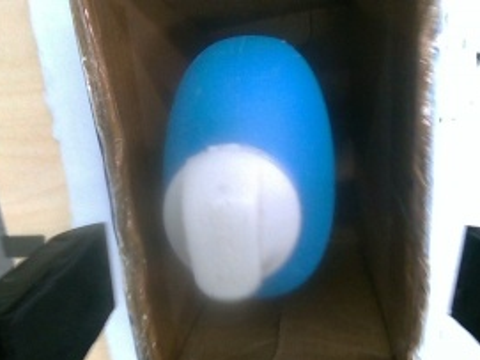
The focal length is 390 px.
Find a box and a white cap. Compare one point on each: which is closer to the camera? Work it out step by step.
Box: at (330, 336), depth ≈ 15.1 cm
White cap: at (232, 217), depth ≈ 8.8 cm
Depths: 8.8 < 15.1
Closer to the camera: white cap
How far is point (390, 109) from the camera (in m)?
0.13
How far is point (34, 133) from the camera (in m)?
0.32
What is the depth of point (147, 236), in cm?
14.0
